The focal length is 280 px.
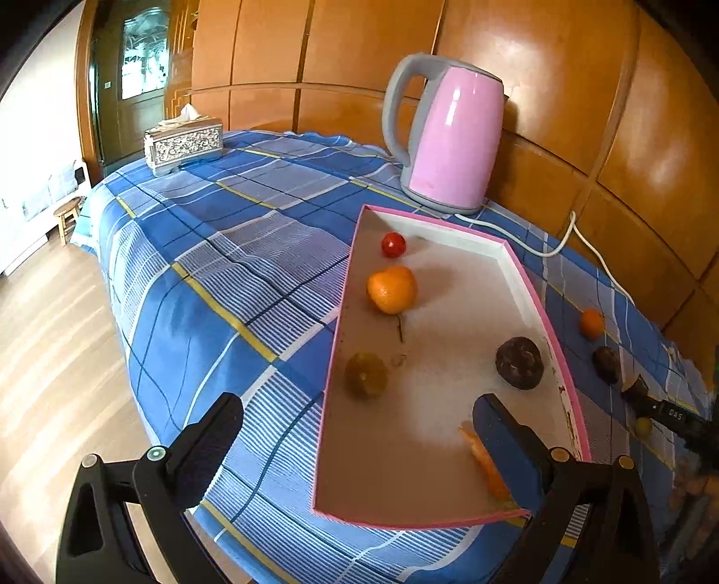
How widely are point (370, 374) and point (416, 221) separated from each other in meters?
0.216

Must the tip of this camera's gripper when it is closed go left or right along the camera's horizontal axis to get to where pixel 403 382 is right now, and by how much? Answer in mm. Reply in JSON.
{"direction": "right", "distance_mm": 32}

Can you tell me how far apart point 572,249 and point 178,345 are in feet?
2.150

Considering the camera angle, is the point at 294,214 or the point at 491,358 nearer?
the point at 491,358

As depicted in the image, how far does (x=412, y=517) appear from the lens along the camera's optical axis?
12.3 centimetres

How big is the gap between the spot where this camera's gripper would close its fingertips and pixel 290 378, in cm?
6.6

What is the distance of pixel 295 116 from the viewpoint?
0.656 metres

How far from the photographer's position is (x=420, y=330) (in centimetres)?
22.2

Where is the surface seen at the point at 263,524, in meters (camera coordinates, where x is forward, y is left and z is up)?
(0.150, 0.069, -0.155)

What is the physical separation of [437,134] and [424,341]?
0.306 m

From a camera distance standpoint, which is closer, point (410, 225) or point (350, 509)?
point (350, 509)

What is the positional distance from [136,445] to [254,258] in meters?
0.684

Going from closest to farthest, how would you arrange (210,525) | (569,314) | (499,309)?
(210,525), (499,309), (569,314)

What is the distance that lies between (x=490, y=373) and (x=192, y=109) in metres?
0.701

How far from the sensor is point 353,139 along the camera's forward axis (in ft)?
2.042

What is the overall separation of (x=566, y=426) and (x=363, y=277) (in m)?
0.222

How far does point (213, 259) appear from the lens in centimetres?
24.8

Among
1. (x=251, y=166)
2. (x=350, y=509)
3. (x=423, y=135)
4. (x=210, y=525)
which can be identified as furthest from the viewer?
(x=251, y=166)

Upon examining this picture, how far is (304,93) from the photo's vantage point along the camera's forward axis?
59.4 cm

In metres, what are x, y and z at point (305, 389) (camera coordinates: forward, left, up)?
(0.174, 0.034, -0.050)

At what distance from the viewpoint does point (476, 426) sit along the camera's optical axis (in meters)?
0.103

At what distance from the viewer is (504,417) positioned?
0.282 feet

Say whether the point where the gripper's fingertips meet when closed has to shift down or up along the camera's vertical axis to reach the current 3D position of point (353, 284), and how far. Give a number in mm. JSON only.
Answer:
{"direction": "up", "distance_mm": 60}

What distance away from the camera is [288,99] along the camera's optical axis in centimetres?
62.7

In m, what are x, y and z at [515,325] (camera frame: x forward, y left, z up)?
(0.246, -0.158, -0.012)

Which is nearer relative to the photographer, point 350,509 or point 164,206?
point 350,509

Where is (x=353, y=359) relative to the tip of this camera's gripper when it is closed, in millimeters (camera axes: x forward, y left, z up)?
(41, 2, 6)
